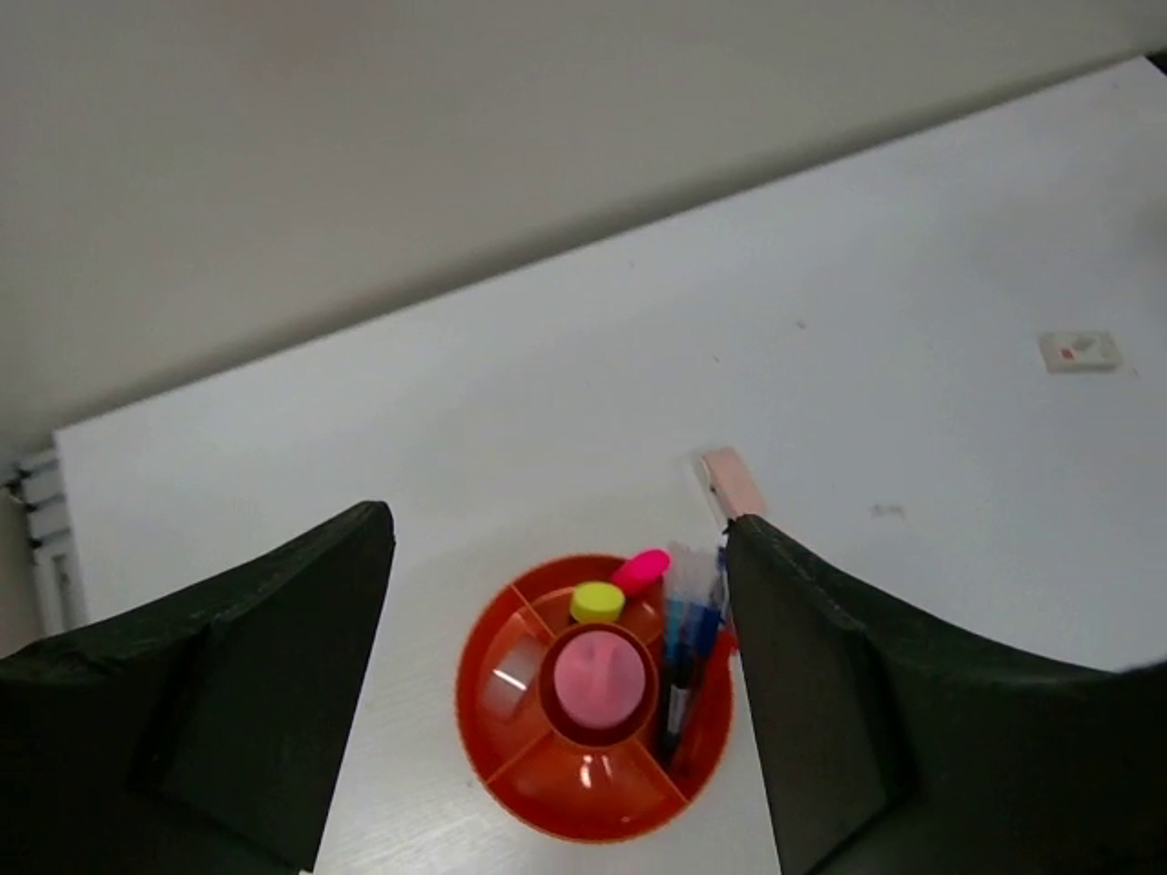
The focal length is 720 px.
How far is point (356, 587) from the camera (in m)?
0.131
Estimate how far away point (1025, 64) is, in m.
0.689
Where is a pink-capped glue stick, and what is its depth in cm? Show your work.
Pixel: (646, 566)
Endpoints: (619, 587), (667, 554)
Apparent span = √((667 - 619)² + (587 - 554)²) = 58 px
Physical span ≈ 3.1 cm
Depth = focal length · physical span / apparent span = 720 · 3.1 / 58 = 38.5 cm
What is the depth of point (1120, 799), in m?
0.045
